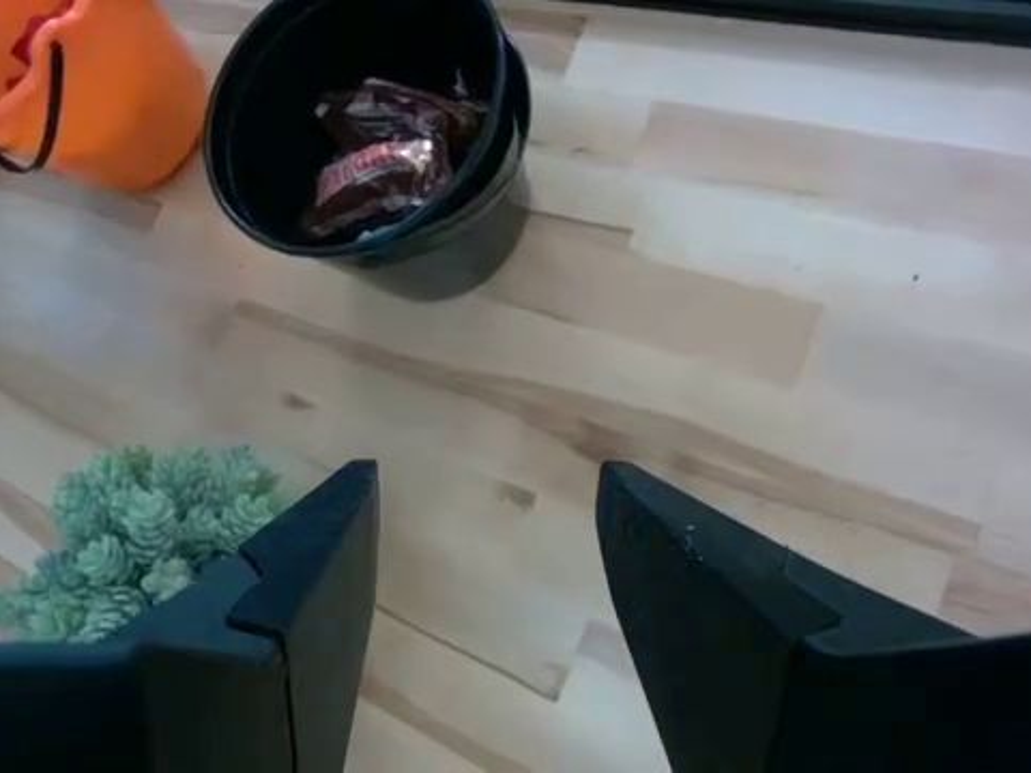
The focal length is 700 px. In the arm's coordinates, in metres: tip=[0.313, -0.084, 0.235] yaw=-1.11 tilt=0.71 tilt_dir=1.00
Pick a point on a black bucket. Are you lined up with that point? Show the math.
Black bucket: at (318, 44)
Spot straight below the gripper: (674, 536)
Gap right in the picture: about -0.142 m
Gap up in the picture: about 0.239 m
Picture right, in the arm's axes = (cos(yaw), sin(yaw)) = (cos(-1.11), sin(-1.11)) = (0.445, -0.896)
Picture up, in the arm's axes = (-sin(yaw), cos(yaw)) = (0.896, 0.445)
Move = gap right * picture right + gap up * picture up = -0.142 * (0.445, -0.896) + 0.239 * (0.896, 0.445) = (0.151, 0.234) m
Target = tip + move = (0.313, -0.084) + (0.151, 0.234) = (0.464, 0.150) m
Length of the move = sqrt(0.151^2 + 0.234^2) = 0.278 m
Lined up (within 0.02 m)? 0.278 >= 0.02, so no
